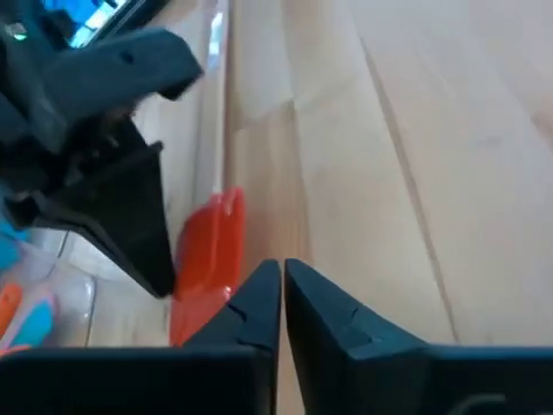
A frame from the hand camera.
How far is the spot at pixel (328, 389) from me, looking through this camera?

2.6 in.

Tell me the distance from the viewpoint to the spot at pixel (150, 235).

7.2 in.

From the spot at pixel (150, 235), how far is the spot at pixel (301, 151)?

3.4 in.

